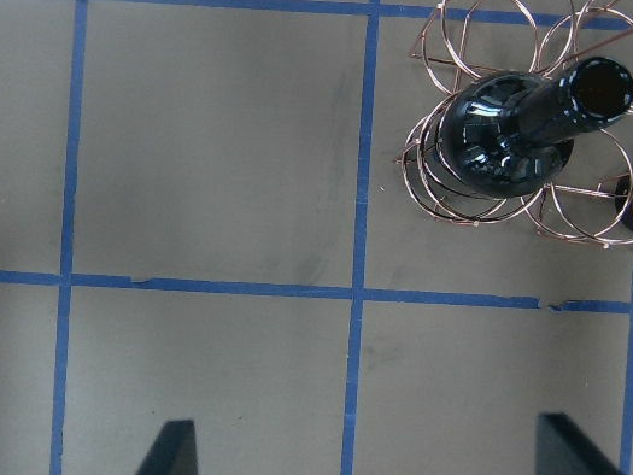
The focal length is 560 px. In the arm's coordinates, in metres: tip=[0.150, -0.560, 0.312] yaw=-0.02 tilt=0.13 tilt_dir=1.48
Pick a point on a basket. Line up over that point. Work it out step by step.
Basket: at (480, 193)
Where the gripper would land: (333, 307)
Gap right in the picture ≈ 0.082 m
Gap up in the picture ≈ 0.082 m
Picture right, in the arm's axes = (cos(yaw), sin(yaw)) = (cos(-0.02), sin(-0.02)) = (1.000, -0.020)
Picture up, in the arm's axes = (-sin(yaw), cos(yaw)) = (0.020, 1.000)
Move = gap right · picture right + gap up · picture up = 0.082 · (1.000, -0.020) + 0.082 · (0.020, 1.000) = (0.084, 0.080) m
Target = tip + move = (0.150, -0.560) + (0.084, 0.080) = (0.234, -0.480) m
Length of the move = √(0.084² + 0.080²) = 0.116 m
Lined up before the move (within 0.02 m)? 0.116 ≥ 0.02, so no
